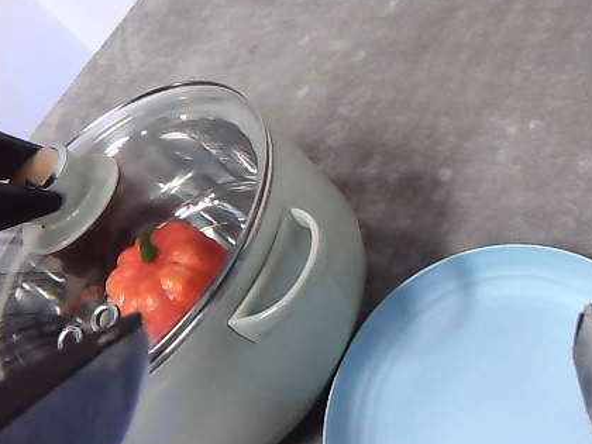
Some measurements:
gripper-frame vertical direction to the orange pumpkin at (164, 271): Down.
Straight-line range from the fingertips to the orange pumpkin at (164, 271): 295 mm.
